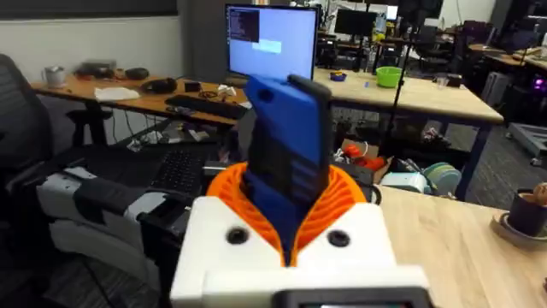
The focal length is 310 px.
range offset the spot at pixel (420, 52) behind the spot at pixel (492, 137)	1.7 meters
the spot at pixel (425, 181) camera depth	1.0 meters
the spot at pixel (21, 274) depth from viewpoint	1.7 meters
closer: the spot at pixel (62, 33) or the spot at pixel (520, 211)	the spot at pixel (520, 211)
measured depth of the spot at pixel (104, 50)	3.0 meters
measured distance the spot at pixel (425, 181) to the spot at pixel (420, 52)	6.2 meters
